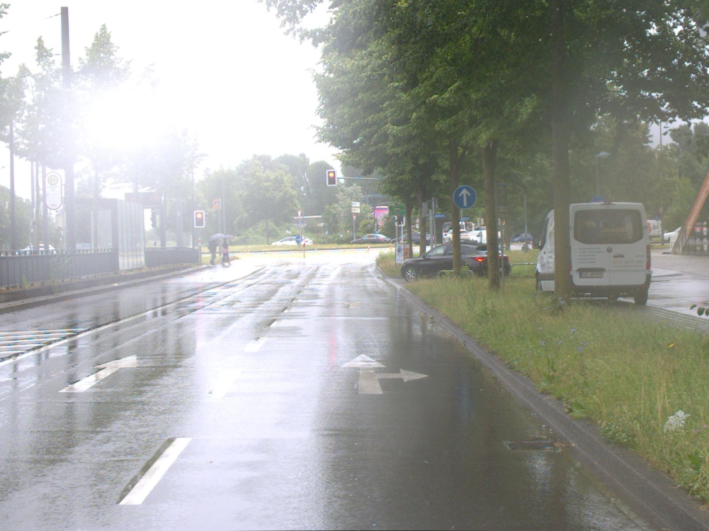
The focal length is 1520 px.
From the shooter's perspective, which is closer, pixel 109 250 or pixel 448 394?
pixel 448 394

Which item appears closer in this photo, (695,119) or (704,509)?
(704,509)

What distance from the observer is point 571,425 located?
12.3 m

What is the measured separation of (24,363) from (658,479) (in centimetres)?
1149

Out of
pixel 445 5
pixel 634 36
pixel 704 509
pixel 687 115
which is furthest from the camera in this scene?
pixel 687 115

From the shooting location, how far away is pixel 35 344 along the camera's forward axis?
23406 mm

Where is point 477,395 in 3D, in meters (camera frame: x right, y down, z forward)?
(3.10, 3.25, 38.12)

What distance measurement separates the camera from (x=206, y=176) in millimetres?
73006

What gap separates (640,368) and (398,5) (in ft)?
30.1

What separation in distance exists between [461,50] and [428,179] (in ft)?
124

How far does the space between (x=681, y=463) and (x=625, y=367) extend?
3780 millimetres

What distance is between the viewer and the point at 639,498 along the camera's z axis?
9.18 metres

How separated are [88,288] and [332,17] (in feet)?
77.3

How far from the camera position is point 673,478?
29.9 ft

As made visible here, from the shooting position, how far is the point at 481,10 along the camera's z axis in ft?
77.8

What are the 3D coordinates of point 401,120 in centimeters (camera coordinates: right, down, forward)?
(110, -334, 3519)

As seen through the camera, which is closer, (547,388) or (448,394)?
(547,388)

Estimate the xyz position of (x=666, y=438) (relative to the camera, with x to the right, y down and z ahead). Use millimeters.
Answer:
(2024, 1117, 9871)

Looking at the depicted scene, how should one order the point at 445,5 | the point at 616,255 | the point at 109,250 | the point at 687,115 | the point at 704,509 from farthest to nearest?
the point at 109,250
the point at 616,255
the point at 687,115
the point at 445,5
the point at 704,509

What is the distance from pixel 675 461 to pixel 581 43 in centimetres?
1420

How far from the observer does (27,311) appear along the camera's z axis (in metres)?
33.3

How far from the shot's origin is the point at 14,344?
74.8 ft

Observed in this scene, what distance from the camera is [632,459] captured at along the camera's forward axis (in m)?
10.0
